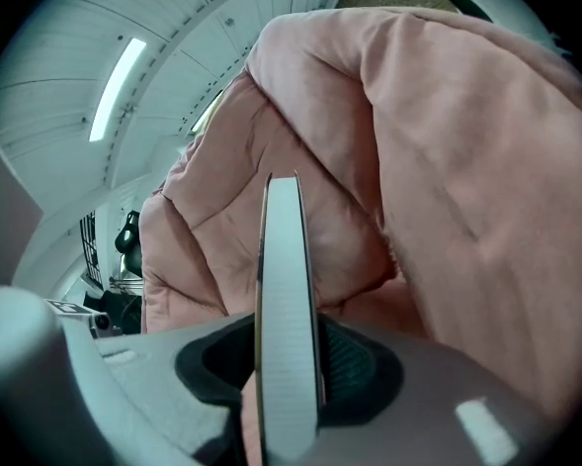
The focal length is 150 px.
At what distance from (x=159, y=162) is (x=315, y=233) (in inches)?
174.92

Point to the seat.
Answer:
(446, 166)

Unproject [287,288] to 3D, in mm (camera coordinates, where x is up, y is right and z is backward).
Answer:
(-33, -2, -86)

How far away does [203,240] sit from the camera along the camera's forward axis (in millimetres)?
352

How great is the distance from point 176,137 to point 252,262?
15.474 ft

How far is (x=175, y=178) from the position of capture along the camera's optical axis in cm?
30.8

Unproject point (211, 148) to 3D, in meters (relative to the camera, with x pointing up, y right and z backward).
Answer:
(0.175, -0.161, -0.264)

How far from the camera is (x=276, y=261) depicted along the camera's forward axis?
0.095 metres

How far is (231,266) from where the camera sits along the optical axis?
327mm

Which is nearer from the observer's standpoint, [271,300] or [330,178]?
[271,300]

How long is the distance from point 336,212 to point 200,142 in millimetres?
323

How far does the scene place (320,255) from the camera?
0.223 m

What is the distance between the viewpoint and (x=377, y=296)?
0.590 feet

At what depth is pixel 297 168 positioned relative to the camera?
0.234 meters

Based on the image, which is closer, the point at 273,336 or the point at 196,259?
the point at 273,336

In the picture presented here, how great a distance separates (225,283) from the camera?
333 mm

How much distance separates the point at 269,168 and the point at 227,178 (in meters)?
0.099

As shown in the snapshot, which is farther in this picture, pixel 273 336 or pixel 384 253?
pixel 384 253
